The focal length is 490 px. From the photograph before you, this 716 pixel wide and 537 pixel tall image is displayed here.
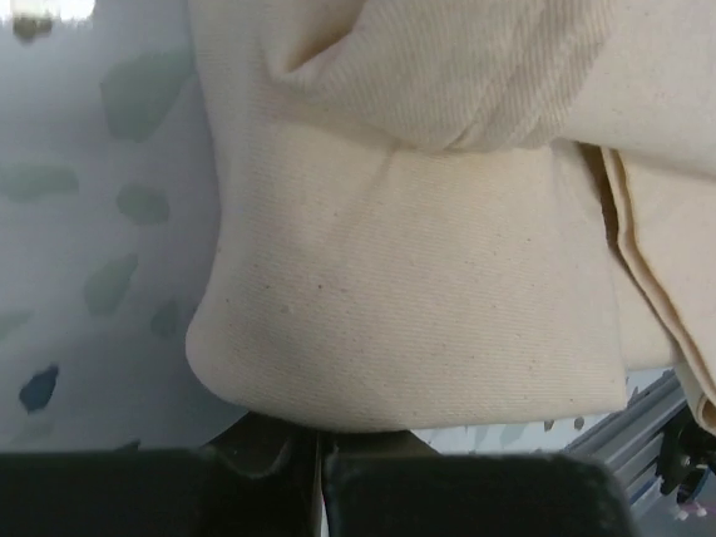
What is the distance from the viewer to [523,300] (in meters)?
0.101

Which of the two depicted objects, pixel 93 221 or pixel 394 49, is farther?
pixel 93 221

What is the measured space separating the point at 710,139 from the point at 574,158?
0.114 ft

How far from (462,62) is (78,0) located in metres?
0.074

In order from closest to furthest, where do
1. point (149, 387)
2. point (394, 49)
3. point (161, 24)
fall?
point (394, 49)
point (161, 24)
point (149, 387)

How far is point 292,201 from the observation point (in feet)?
0.285

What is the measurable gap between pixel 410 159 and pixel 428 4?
0.027m

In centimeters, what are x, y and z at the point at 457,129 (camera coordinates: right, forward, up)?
(1.8, 9.0, 2.5)

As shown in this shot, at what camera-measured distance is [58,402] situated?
110mm

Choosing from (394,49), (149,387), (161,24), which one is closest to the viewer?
(394,49)

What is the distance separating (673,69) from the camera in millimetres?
110

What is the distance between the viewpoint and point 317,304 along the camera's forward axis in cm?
8.5

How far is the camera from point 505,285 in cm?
9.9

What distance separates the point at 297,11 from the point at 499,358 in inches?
2.91

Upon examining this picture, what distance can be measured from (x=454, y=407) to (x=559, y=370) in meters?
0.029

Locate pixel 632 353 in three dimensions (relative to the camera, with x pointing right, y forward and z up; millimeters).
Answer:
(93, 164, -29)

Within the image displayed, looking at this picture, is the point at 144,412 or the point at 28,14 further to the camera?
the point at 144,412

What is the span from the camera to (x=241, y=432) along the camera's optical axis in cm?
8.2

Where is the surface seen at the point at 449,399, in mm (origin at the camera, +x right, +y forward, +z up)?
(17, 89, -24)

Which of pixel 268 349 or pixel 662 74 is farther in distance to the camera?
pixel 662 74

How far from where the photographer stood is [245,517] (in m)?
0.043

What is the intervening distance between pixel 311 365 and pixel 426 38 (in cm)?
5.9

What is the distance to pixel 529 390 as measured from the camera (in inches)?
3.83
